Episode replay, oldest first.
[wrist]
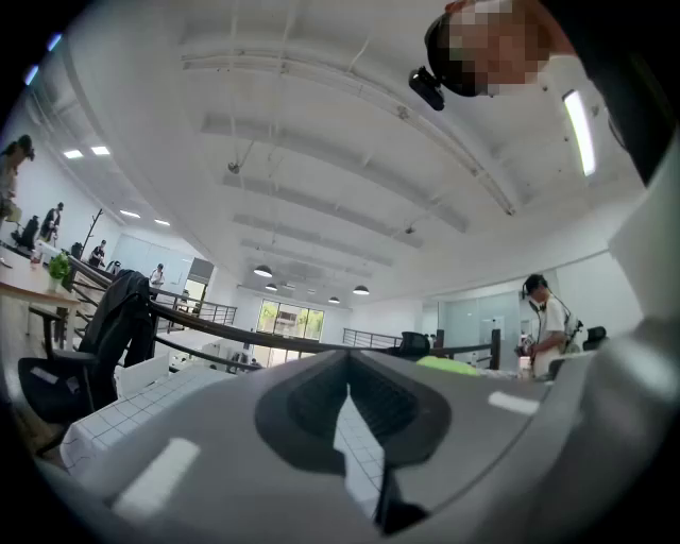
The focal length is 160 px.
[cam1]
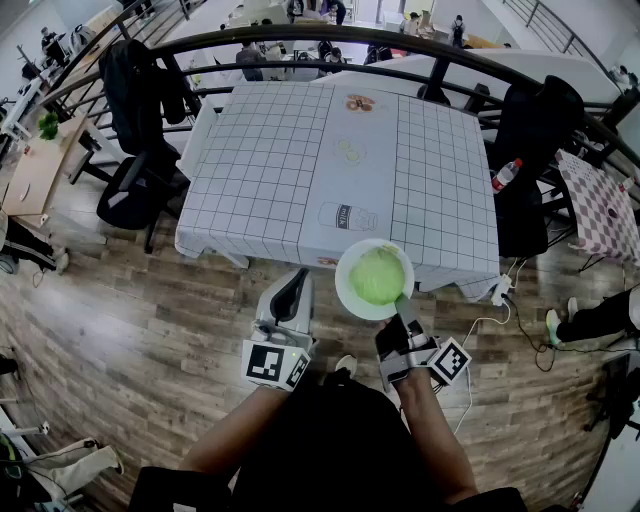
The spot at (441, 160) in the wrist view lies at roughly 1.88 meters from the camera.
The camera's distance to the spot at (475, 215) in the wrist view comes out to 2.63 meters.
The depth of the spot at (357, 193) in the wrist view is 2.96 meters.
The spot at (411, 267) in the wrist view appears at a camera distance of 4.43 meters.
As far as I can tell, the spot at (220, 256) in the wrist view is 3.91 meters from the camera.
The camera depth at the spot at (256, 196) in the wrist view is 3.17 meters.
